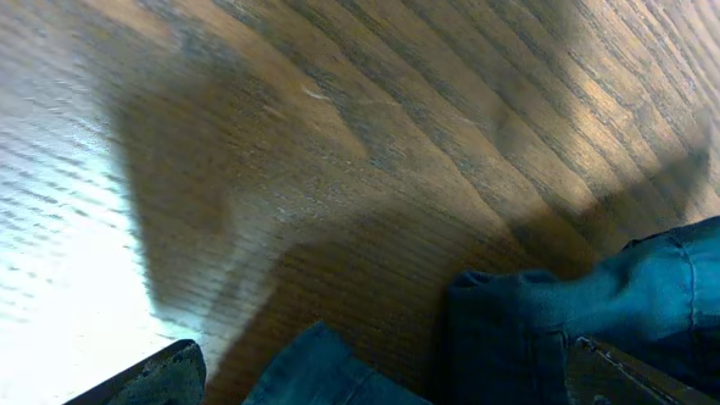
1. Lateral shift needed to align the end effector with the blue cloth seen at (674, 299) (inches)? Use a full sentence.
Lining my fingers up with the blue cloth seen at (674, 299) takes a sideways move of 4.0 inches right.
